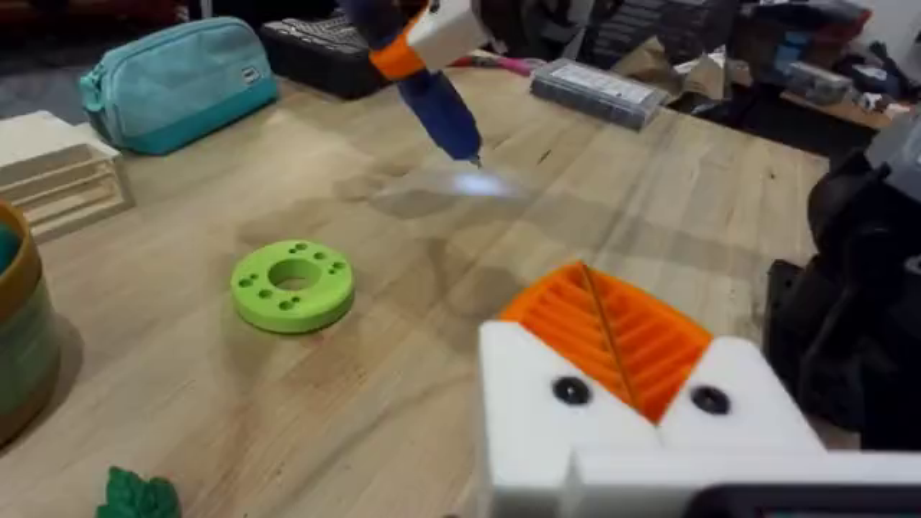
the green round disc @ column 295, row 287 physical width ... 85 millimeters.
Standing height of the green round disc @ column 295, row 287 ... 21 millimeters.
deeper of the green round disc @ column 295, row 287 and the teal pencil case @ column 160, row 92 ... The teal pencil case.
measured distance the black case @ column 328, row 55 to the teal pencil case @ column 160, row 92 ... 230 millimeters.
